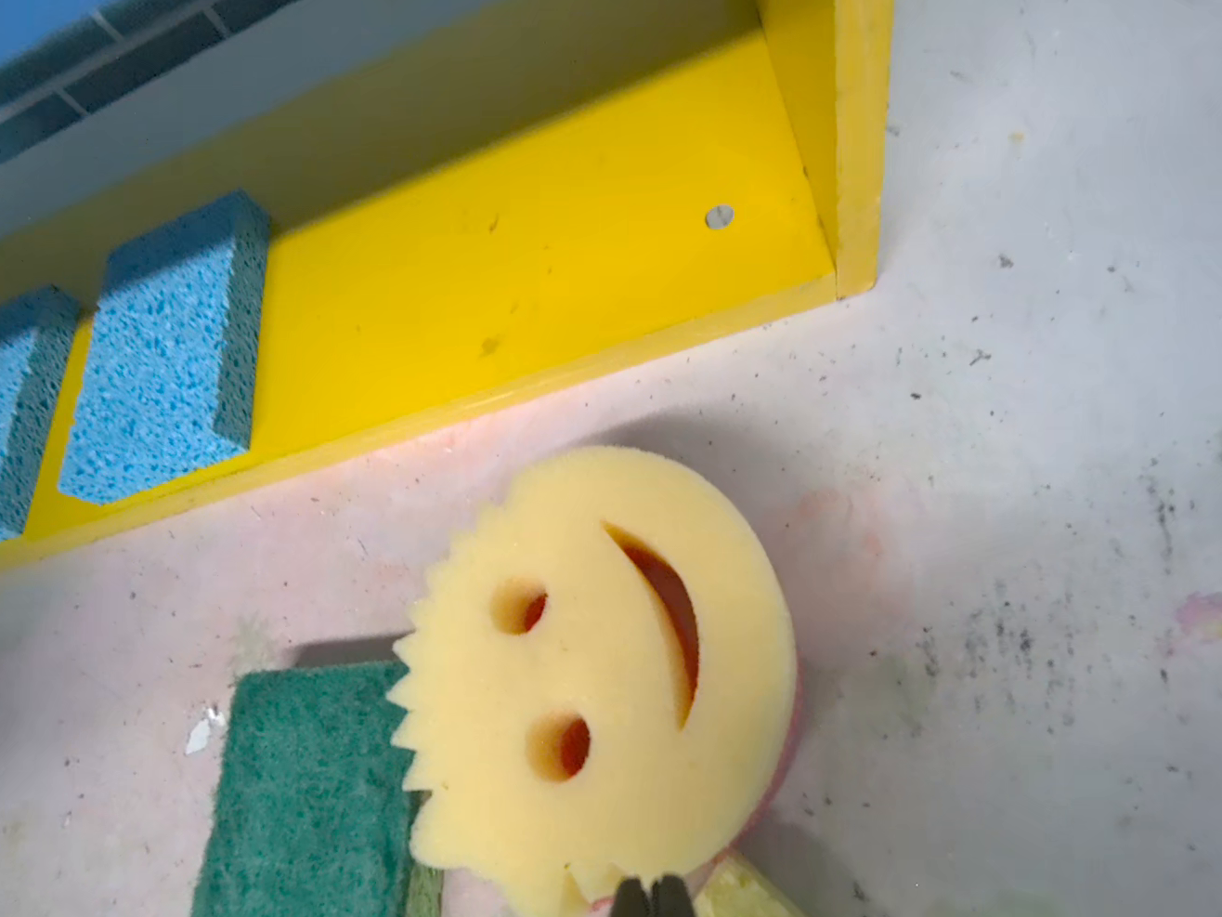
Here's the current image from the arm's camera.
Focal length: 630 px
Estimate the round smiley sponge @ (594, 693)'s real width, not how big it looks in the image.
[A] 10cm [B] 5cm [C] 2cm

A

What depth would a depth sensor at the camera report for the blue sponge @ (161, 422)?
[A] 83cm [B] 24cm [C] 45cm

B

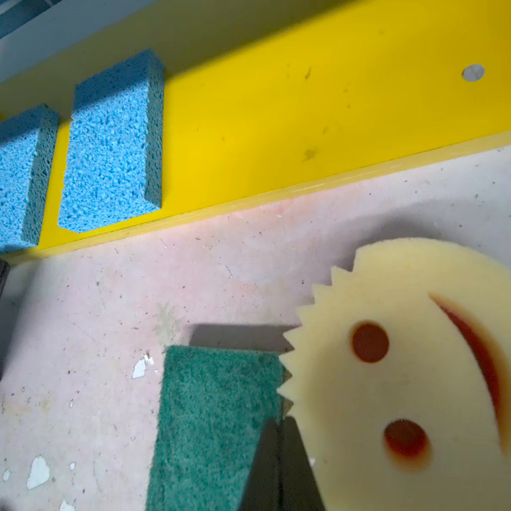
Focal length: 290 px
What depth would a depth sensor at the camera report for the green sponge @ (219, 398)?
[A] 15cm [B] 40cm [C] 24cm [D] 9cm

A

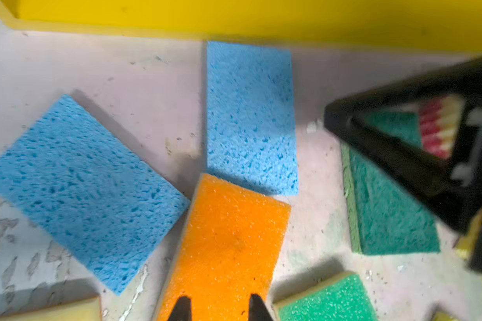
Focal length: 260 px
What depth would a depth sensor at the camera report for the blue sponge @ (66, 174)?
[A] 13cm [B] 19cm [C] 6cm [D] 9cm

B

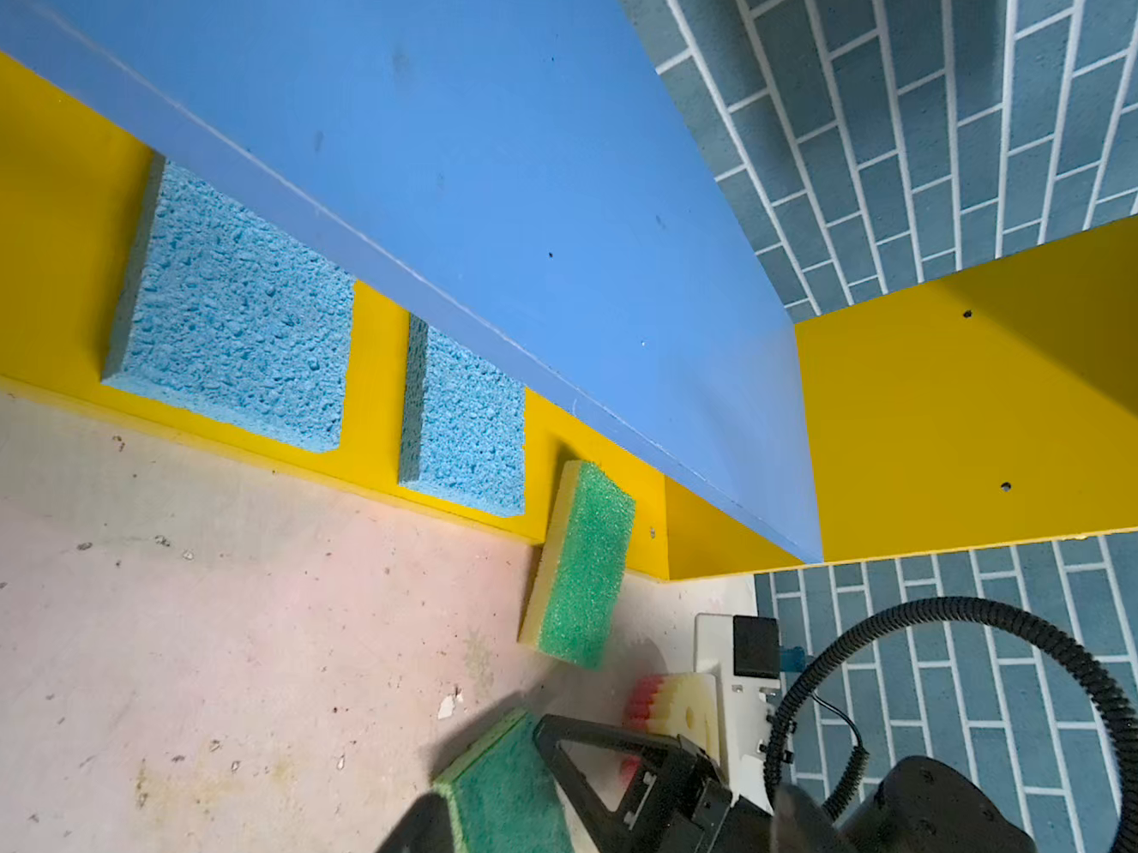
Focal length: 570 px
What depth would a depth sensor at the camera report for the light blue sponge @ (237, 305)?
[A] 36cm [B] 21cm [C] 12cm [D] 62cm

B

